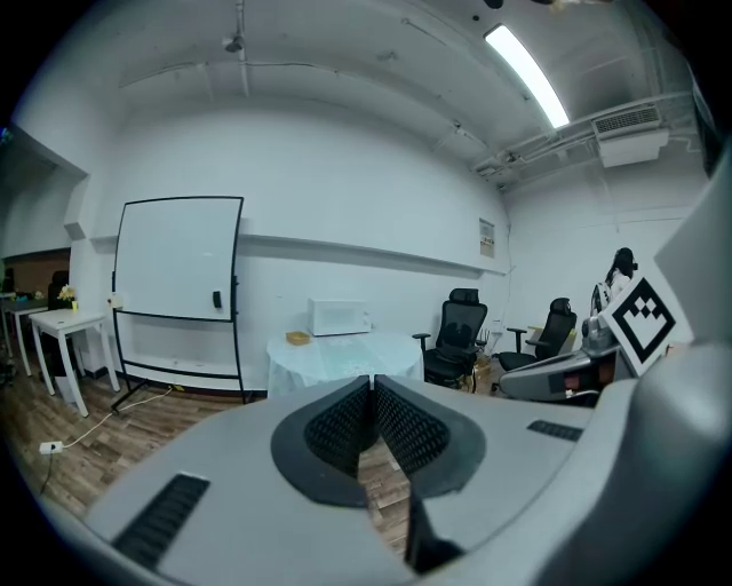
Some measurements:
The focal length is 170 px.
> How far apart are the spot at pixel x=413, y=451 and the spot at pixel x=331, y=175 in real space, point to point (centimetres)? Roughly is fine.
175 centimetres.
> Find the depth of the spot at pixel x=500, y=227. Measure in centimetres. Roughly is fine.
236 centimetres.
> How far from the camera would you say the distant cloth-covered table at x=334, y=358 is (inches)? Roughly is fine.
33 inches.
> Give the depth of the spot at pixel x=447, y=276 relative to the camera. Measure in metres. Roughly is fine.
2.11 metres.
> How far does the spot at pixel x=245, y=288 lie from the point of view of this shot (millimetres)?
1285 millimetres.
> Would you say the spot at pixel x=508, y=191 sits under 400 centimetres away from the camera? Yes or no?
Yes.
